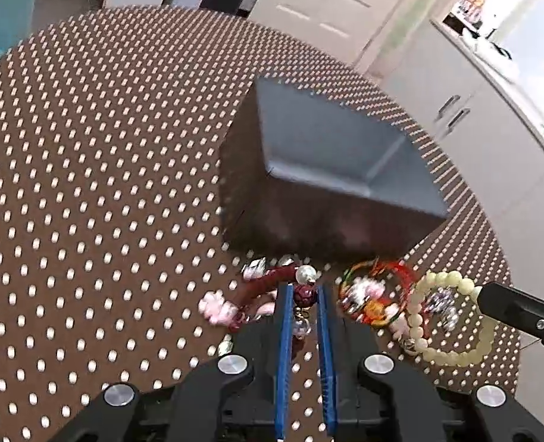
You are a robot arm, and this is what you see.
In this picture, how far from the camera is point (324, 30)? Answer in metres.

2.105 metres.

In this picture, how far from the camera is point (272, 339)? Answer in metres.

0.097 metres.

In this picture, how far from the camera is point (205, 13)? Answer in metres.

0.420 metres.

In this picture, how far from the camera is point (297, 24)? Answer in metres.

2.045 metres.

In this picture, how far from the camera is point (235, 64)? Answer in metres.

0.373 metres.

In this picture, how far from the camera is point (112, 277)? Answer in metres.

0.183 metres.

